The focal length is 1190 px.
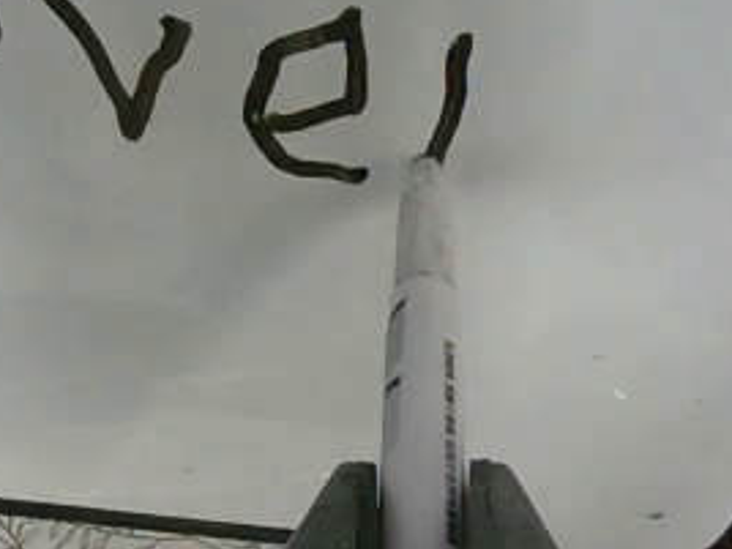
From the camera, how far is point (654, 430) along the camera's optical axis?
0.775ft

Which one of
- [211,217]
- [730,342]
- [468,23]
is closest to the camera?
[468,23]

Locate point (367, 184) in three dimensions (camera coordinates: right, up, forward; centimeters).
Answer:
(0.1, 1.4, 18.6)

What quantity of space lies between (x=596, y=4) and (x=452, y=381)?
2.22 inches

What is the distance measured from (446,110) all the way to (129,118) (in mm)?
47

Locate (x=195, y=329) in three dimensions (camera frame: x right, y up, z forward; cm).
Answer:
(-3.0, -1.0, 21.2)

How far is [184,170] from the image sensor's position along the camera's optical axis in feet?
0.61

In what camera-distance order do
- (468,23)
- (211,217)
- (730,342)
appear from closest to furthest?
(468,23)
(211,217)
(730,342)

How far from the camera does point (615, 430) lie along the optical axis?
0.774 feet

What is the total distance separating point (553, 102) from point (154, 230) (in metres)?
0.07

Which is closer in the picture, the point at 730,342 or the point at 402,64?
the point at 402,64

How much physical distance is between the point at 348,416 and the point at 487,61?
8.9 cm

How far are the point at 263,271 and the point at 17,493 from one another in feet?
0.29

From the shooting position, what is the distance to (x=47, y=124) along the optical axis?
178 mm

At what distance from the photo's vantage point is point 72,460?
0.24 m

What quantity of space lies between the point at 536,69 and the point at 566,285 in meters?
0.05

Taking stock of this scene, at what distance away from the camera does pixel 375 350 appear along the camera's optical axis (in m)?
0.22

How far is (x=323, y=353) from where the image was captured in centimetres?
21.8

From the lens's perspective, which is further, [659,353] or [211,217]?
[659,353]

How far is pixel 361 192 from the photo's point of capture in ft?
0.62

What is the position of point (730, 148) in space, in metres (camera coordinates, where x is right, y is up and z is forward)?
(0.057, 0.019, 0.181)

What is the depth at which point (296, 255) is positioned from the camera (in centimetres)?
19.8
